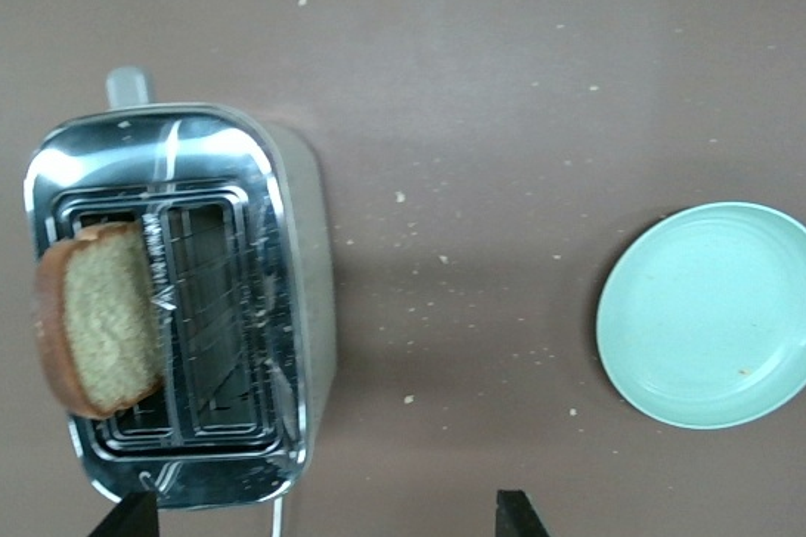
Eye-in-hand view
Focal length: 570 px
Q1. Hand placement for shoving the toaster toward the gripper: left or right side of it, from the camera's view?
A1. left

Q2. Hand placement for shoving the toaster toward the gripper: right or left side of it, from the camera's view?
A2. left

